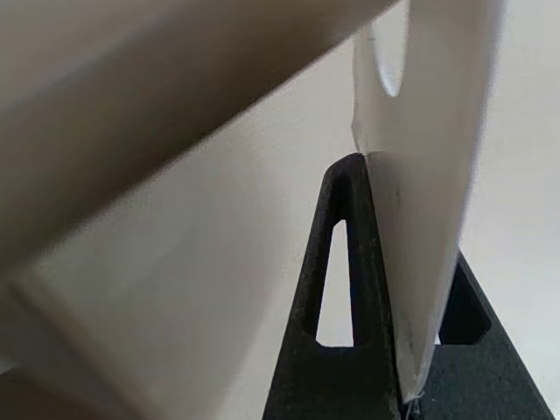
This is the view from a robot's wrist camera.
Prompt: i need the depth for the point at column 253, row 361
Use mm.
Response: around 284 mm

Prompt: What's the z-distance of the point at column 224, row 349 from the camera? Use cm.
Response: around 26.8 cm

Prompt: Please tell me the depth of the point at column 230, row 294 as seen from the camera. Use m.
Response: around 0.252 m

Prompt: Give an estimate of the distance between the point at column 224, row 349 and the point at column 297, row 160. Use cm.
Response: around 9.8 cm

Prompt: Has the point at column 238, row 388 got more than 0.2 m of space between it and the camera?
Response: yes

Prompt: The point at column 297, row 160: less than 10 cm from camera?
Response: no

